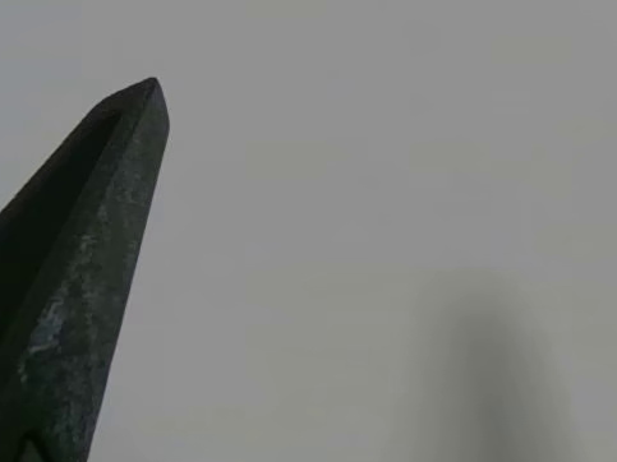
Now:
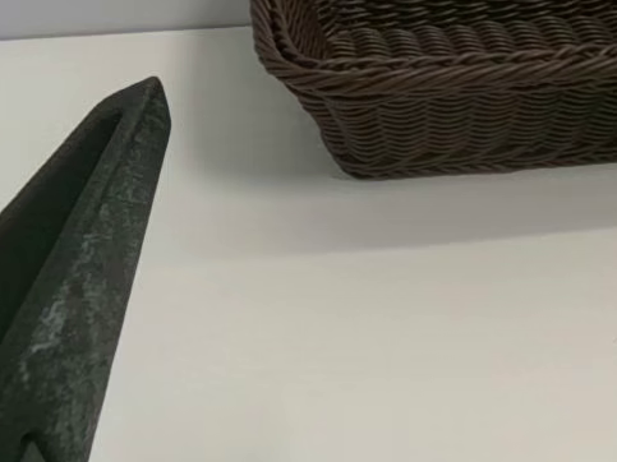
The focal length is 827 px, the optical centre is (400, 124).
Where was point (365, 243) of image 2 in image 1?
out of view
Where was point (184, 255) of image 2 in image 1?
out of view
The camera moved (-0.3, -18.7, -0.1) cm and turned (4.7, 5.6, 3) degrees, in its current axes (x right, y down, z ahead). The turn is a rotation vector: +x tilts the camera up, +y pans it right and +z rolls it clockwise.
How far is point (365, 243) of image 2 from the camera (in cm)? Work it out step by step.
Same point in image 1: out of view, so can't triangulate
Depth: about 41.8 cm
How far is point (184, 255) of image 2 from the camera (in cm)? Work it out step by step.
Same point in image 1: out of view, so can't triangulate
Depth: about 41.1 cm
